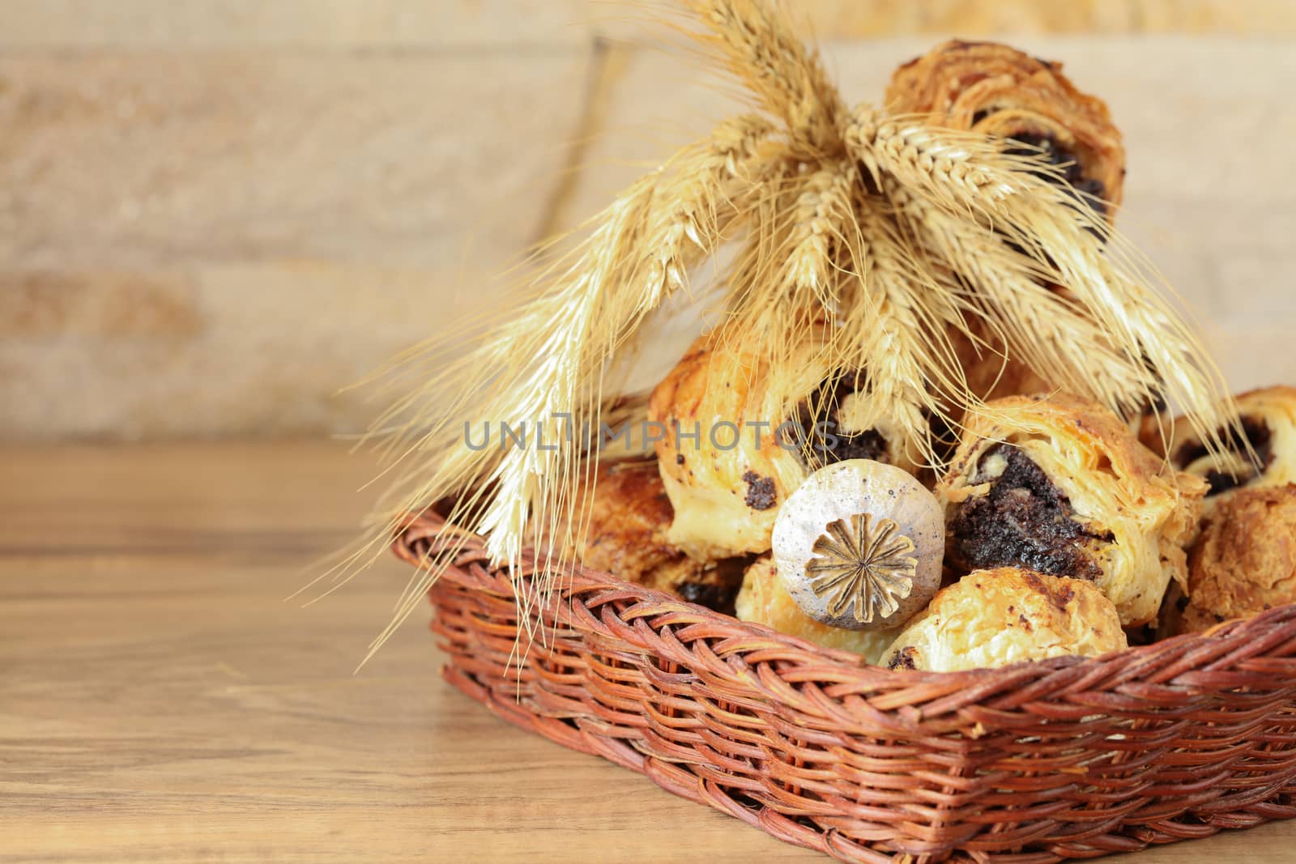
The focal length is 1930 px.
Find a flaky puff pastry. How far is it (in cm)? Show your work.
Position in the image: (744, 443)
Opposite edges: (669, 495), (840, 381)
Apparent size = sqrt((840 - 669)**2 + (495 - 381)**2) = 206 px
Physical size ~ 4.7 cm
Distance from the camera = focal length * physical size / apparent size = 1930 * 4.7 / 206 = 44.0 cm
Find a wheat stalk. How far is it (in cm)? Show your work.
Position in the image: (1051, 250)
Opposite edges: (861, 106), (1234, 410)
Apparent size = sqrt((1234 - 861)**2 + (410 - 106)**2) = 481 px
Physical size ~ 10.9 cm
Distance from the camera = focal length * physical size / apparent size = 1930 * 10.9 / 481 = 43.7 cm
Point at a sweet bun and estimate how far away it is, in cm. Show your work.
Position in the image: (1068, 501)
Opposite edges: (954, 455), (1183, 548)
Apparent size = sqrt((1183 - 954)**2 + (548 - 455)**2) = 247 px
Physical size ~ 5.4 cm
Distance from the camera = focal length * physical size / apparent size = 1930 * 5.4 / 247 = 42.2 cm
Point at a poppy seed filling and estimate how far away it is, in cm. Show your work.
Position in the image: (1021, 521)
Opposite edges: (972, 481), (1101, 570)
Apparent size = sqrt((1101 - 972)**2 + (570 - 481)**2) = 157 px
Physical size ~ 3.4 cm
Distance from the camera = focal length * physical size / apparent size = 1930 * 3.4 / 157 = 41.8 cm
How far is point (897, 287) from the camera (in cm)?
45.1
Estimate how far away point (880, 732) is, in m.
0.373
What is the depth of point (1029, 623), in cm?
38.8
